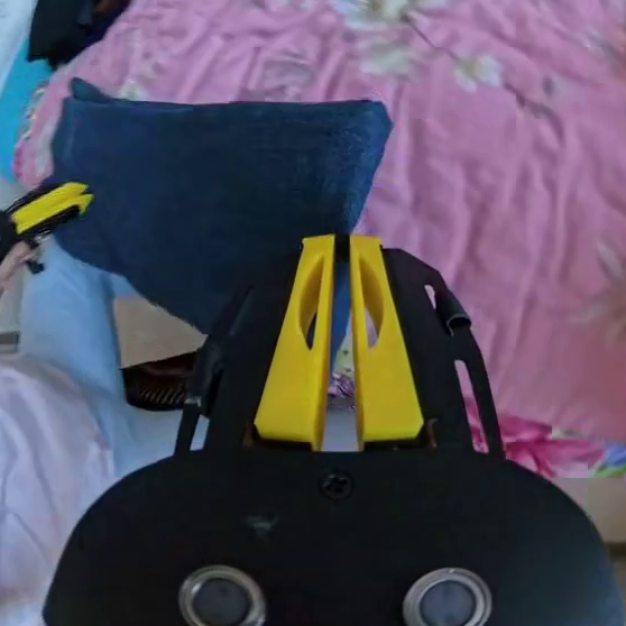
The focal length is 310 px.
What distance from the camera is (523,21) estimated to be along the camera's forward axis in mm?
212

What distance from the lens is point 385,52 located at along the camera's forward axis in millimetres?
275

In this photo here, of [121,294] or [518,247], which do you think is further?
[121,294]

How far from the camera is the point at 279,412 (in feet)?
0.227

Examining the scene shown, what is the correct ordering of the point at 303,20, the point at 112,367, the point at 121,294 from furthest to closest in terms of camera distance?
the point at 121,294, the point at 112,367, the point at 303,20

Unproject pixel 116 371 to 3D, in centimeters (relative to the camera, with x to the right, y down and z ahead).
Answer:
(-38.5, 13.2, 56.2)

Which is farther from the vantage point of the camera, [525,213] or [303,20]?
[303,20]

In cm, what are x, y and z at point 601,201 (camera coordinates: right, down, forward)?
(29.6, -9.6, 22.2)

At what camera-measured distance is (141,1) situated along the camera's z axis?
1.325 ft

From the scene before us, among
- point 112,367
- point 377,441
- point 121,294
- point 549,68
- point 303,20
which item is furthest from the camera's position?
point 121,294

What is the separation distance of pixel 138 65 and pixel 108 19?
0.930ft

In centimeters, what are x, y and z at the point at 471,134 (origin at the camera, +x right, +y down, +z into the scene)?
(16.2, -17.5, 25.6)

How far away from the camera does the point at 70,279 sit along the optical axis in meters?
0.556

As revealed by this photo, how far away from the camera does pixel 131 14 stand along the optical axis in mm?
418

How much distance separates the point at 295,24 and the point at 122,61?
38.0cm

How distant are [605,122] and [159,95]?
62.5cm

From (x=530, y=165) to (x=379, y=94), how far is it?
0.181 metres

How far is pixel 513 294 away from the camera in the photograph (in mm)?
269

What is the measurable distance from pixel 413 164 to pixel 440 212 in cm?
5.8

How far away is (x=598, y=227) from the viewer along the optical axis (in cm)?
22.8

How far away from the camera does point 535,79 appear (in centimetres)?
22.2

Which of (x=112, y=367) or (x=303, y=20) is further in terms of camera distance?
(x=112, y=367)

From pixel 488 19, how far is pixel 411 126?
19.2 cm
